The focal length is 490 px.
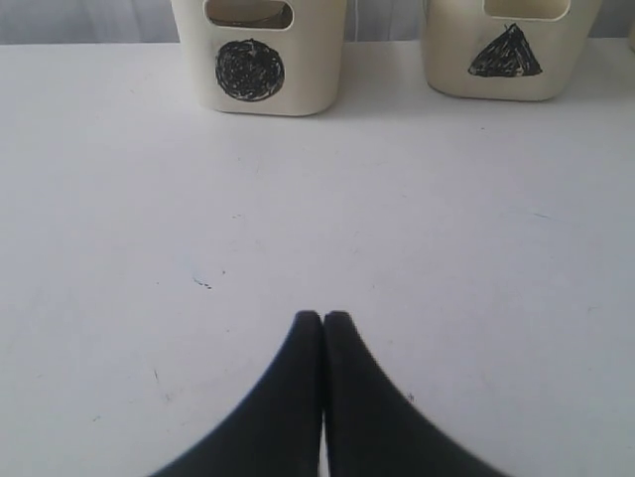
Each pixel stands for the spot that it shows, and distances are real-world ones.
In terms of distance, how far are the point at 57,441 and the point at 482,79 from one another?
47.7 cm

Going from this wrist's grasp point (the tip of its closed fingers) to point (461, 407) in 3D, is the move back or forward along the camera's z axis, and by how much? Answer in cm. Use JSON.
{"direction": "forward", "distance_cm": 14.4}

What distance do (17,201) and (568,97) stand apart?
556mm

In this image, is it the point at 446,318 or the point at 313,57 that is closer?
the point at 446,318

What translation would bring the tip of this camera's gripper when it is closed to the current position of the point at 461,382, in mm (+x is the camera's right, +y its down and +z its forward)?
(80, 61, 156)

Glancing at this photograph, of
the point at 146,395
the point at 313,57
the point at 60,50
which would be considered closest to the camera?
the point at 146,395

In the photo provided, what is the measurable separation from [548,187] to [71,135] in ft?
1.447

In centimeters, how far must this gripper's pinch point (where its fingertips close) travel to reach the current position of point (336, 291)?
20.7

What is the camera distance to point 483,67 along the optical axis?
0.503 metres

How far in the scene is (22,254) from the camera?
350 mm

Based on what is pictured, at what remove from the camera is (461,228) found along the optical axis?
0.377 meters

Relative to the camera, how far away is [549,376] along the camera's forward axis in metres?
0.279

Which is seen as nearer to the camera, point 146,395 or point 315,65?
point 146,395

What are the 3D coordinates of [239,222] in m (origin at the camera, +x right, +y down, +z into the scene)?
(-0.060, 0.004, 0.380)

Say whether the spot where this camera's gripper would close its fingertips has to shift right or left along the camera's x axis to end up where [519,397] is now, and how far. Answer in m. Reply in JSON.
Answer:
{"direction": "right", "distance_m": 0.109}

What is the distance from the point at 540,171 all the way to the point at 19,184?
45.0 cm

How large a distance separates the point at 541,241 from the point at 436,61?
25.5cm

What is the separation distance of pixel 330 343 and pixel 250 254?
0.847 feet

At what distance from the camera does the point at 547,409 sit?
26.4cm

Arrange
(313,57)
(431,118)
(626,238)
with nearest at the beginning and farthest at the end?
1. (626,238)
2. (313,57)
3. (431,118)

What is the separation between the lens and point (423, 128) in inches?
19.49

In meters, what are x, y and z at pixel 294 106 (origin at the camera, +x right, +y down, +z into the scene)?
(-0.022, -0.111, 0.493)

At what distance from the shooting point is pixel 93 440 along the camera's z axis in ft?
0.816

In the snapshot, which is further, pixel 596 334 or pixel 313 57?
pixel 313 57

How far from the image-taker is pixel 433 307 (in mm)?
316

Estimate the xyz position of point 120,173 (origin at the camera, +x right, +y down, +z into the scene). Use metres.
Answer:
(-0.170, -0.038, 0.428)

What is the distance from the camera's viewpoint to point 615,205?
0.402m
